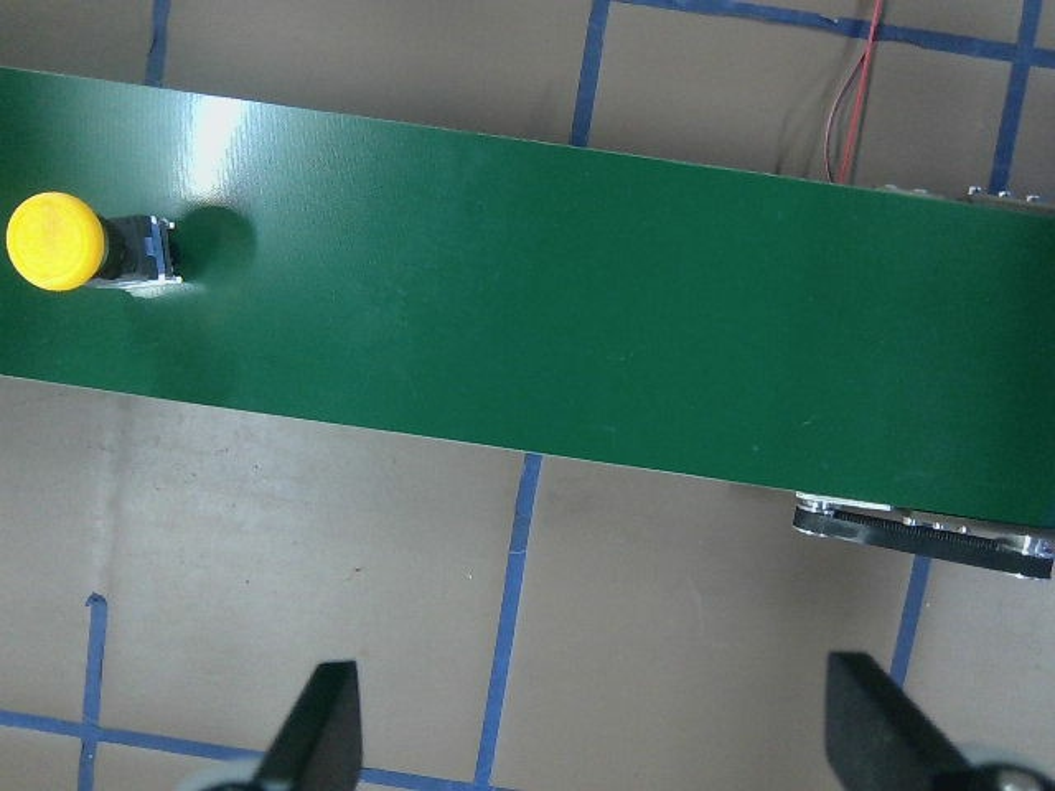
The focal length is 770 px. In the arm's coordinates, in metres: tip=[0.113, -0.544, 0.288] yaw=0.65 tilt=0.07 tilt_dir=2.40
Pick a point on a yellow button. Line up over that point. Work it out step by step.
Yellow button: at (55, 243)
Spot straight below the gripper: (559, 473)
Gap right in the picture ≈ -0.204 m
Gap up in the picture ≈ 0.119 m
Picture right, in the arm's axes = (cos(yaw), sin(yaw)) = (cos(0.65), sin(0.65)) = (0.796, 0.605)
Picture up, in the arm's axes = (-sin(yaw), cos(yaw)) = (-0.605, 0.796)
Move = gap right × picture right + gap up × picture up = -0.204 × (0.796, 0.605) + 0.119 × (-0.605, 0.796) = (-0.234, -0.029) m
Goal = tip + move = (0.113, -0.544) + (-0.234, -0.029) = (-0.121, -0.573) m
Distance to move = √((-0.234)² + (-0.029)²) = 0.236 m
Lined up before the move (within 0.02 m)? 0.236 ≥ 0.02, so no
